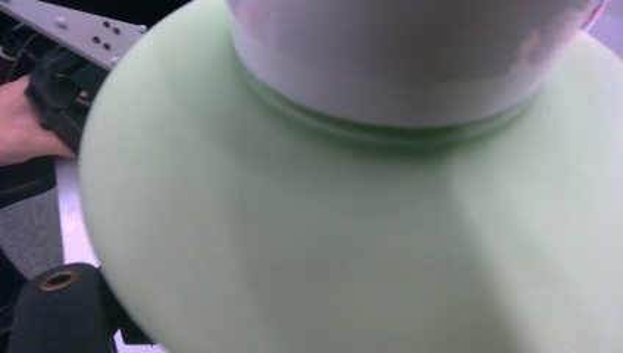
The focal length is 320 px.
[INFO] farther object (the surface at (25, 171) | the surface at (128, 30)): surface at (25, 171)
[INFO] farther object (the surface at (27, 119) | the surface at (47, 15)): surface at (27, 119)
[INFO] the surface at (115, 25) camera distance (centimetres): 24.1
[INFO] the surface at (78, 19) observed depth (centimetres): 22.5
